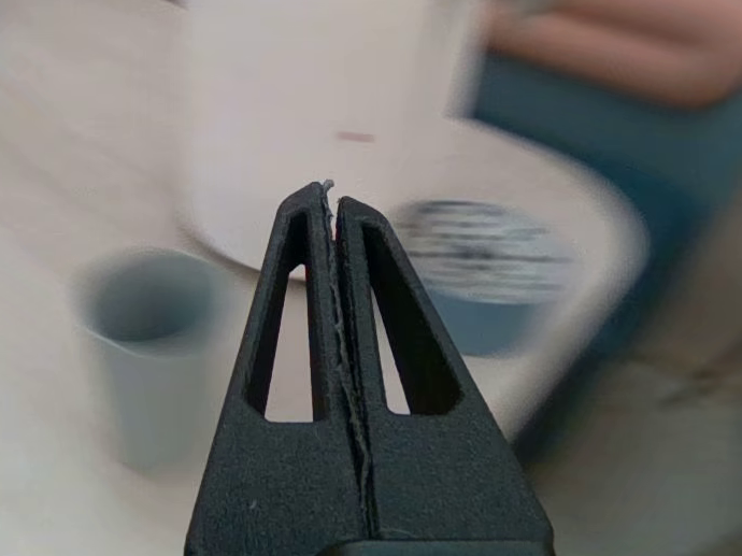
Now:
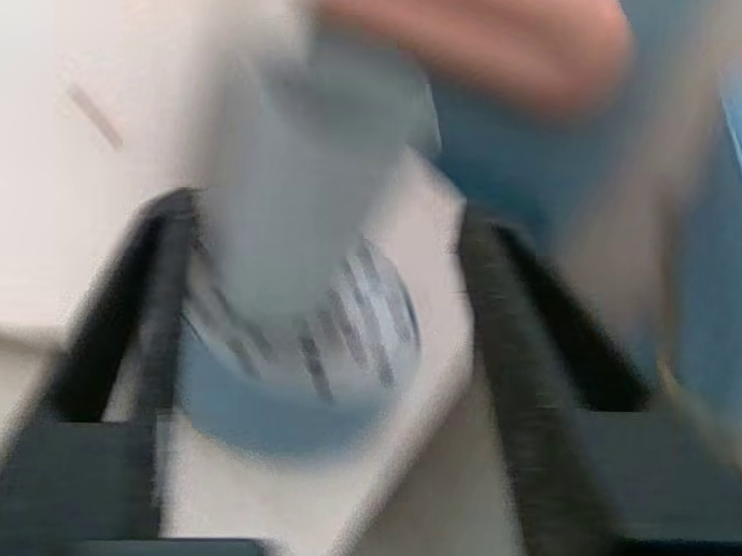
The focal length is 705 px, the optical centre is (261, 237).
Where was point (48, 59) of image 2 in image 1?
[355, 121]
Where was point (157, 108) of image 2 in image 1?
[414, 145]
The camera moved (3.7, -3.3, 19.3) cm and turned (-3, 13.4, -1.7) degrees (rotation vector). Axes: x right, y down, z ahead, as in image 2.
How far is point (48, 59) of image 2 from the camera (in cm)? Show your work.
In image 1: (355, 121)
Lens distortion: small
Corrected for the turn = (355, 121) rotated by (3, -13.4, 1.7) degrees = (193, 84)
Disparity in x = 193 - 48 = 145 px
Pixels from centre = 193 - 261 = -68 px
Depth = (focal length * move right - pixels from centre * move ahead) / disparity = (705 * 3.7 - (-68) * 19.3) / 145 = (2608.5 - (-1312.4)) / 145 = 3920.9 / 145 = 27.0 cm
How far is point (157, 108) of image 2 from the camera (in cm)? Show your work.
In image 1: (414, 145)
Lens distortion: small
Corrected for the turn = (414, 145) rotated by (3, -13.4, 1.7) degrees = (250, 112)
Disparity in x = 250 - 157 = 93 px
Pixels from centre = 250 - 261 = -11 px
Depth = (focal length * move right - pixels from centre * move ahead) / disparity = (705 * 3.7 - (-11) * 19.3) / 93 = (2608.5 - (-212.3)) / 93 = 2820.8 / 93 = 30.3 cm
